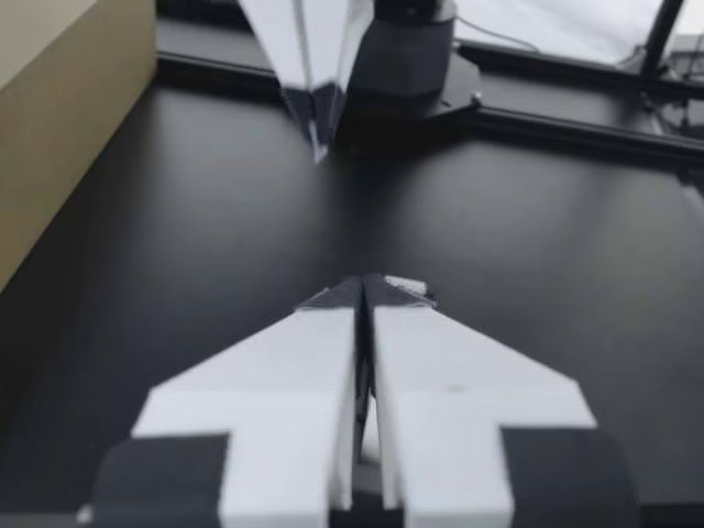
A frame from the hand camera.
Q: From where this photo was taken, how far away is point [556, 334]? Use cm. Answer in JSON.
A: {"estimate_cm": 48.8}
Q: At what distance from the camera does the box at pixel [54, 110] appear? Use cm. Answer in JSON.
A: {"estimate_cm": 47.5}
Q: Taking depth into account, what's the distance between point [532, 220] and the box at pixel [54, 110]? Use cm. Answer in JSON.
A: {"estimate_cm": 37.5}
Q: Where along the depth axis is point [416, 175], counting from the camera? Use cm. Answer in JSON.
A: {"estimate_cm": 61.9}
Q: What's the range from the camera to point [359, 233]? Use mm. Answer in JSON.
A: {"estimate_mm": 545}
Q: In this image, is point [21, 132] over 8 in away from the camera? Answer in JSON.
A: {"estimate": true}
